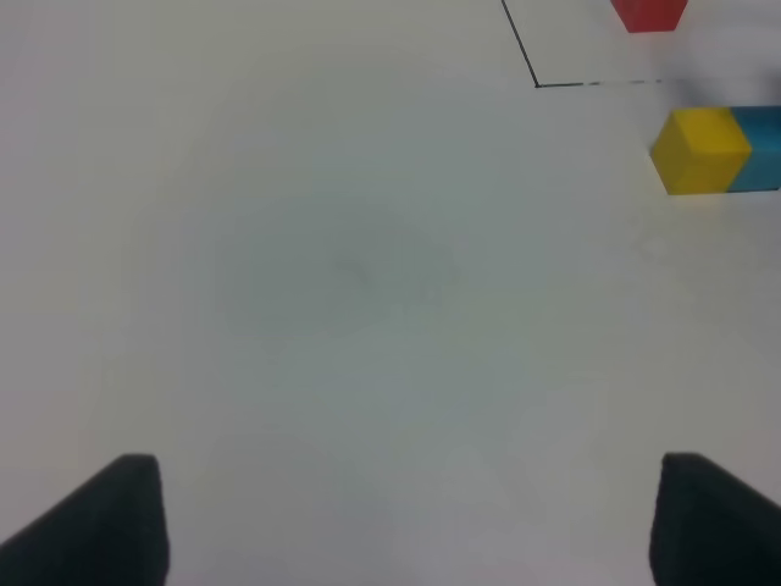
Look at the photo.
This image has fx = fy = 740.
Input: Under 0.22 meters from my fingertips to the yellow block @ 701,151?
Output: no
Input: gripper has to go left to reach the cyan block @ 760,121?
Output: no
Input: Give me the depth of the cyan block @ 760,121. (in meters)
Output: 0.443 meters
